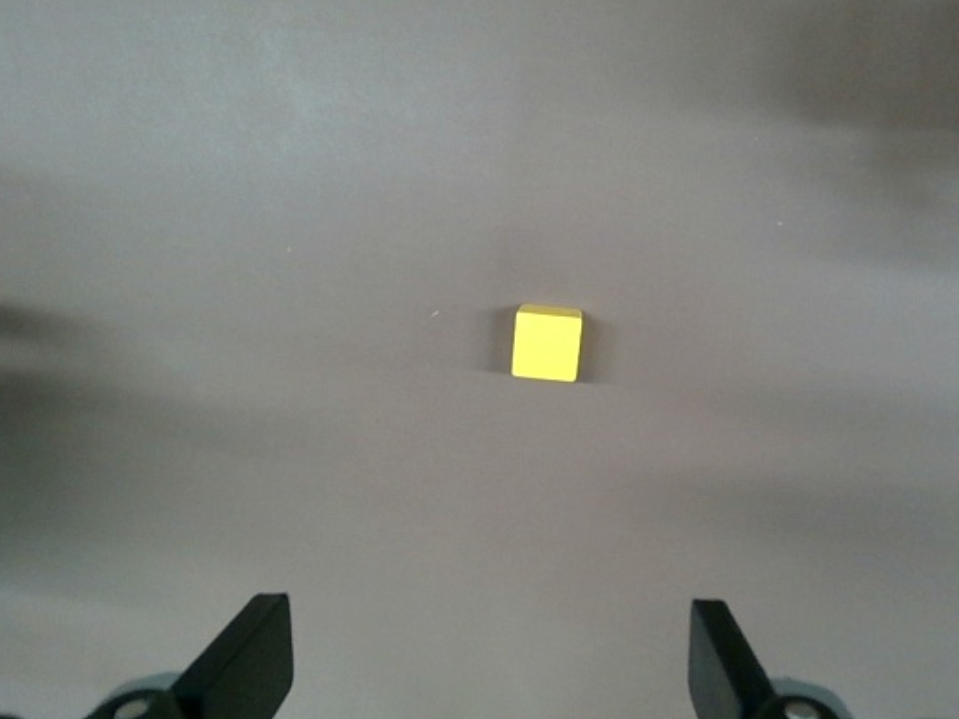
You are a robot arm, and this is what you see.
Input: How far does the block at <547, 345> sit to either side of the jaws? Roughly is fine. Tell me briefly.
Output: 0.02 metres to the right, approximately.
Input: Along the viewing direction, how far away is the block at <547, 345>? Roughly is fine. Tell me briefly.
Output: 0.51 metres.
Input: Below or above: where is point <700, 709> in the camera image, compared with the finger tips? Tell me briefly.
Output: In the camera image, point <700, 709> is below the finger tips.
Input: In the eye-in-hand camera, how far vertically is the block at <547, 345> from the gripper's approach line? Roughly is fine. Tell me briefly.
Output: Approximately 0.04 metres up.
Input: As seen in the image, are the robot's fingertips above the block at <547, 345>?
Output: No.
